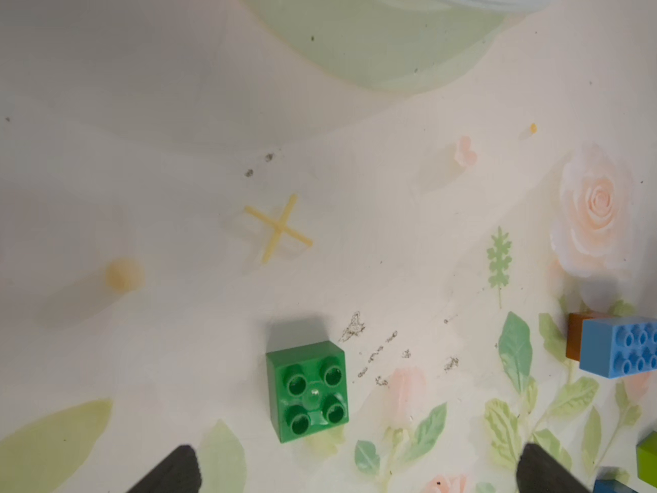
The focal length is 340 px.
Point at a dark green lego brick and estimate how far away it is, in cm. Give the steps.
Location: (306, 369)
Edge pixels: (270, 395), (346, 387)
Span in the image = √((346 - 270)² + (395 - 387)²) = 76 px
Physical span ≈ 3.3 cm
Depth = focal length × physical span / span in the image = 340 × 3.3 / 76 = 14.8 cm
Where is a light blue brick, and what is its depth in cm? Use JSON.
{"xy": [623, 342], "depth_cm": 21.0}
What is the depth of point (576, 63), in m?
0.239
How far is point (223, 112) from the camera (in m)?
0.143
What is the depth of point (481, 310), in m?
0.213
